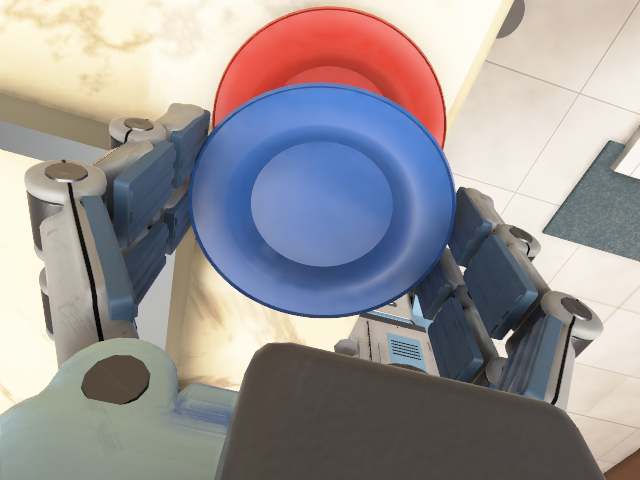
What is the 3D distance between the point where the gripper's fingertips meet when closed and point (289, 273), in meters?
0.033

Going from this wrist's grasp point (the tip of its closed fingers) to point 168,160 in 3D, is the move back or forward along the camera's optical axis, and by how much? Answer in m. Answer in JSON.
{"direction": "back", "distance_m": 0.042}

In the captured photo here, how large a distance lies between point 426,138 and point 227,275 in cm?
9.5

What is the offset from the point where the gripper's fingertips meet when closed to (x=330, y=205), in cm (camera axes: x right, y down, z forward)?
(0.4, -0.4, 0.4)

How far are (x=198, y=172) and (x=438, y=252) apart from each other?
0.313 feet

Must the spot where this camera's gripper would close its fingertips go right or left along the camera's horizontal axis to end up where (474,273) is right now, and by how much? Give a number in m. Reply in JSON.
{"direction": "right", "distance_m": 0.050}

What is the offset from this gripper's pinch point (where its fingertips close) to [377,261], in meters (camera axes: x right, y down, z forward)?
(0.023, 0.018, 0.013)

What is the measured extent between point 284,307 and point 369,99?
0.312 feet

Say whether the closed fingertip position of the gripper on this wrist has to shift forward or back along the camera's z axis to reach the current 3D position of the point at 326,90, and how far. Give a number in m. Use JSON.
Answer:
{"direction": "back", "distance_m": 0.028}

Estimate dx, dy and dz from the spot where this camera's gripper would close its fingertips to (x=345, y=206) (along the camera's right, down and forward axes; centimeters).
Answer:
(0.9, -0.4, 0.4)

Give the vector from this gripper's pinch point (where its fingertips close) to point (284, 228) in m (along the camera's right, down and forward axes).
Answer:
(-0.015, 0.005, 0.011)

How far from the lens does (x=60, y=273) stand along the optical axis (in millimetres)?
68

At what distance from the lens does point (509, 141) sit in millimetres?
1093

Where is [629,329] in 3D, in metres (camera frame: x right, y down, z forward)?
(1.169, 0.338, 1.471)

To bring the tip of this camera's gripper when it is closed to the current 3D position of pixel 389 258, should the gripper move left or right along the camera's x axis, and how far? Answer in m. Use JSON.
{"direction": "right", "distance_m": 0.028}

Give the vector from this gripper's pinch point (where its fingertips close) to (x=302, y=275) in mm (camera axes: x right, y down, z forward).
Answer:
(-8, 25, 19)

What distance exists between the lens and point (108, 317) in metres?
0.063

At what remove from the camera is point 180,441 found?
0.045 m

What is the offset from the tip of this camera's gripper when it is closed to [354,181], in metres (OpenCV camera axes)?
(0.012, -0.013, -0.002)

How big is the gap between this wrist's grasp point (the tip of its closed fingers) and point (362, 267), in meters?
0.032
